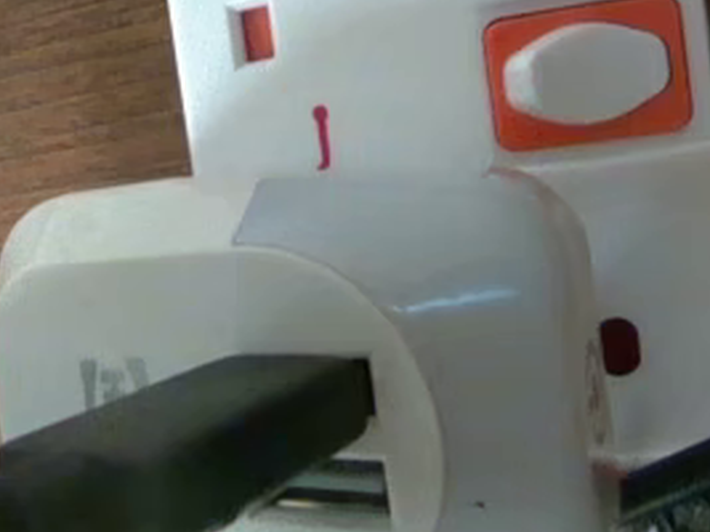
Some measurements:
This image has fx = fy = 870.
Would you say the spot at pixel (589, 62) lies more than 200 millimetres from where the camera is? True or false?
false

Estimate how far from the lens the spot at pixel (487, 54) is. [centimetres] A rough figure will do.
10 centimetres

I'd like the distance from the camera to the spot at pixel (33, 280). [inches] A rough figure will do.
4 inches

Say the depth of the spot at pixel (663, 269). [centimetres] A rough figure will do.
10 centimetres

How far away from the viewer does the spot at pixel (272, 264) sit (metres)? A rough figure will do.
0.08 metres

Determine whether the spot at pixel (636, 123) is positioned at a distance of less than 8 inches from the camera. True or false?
true

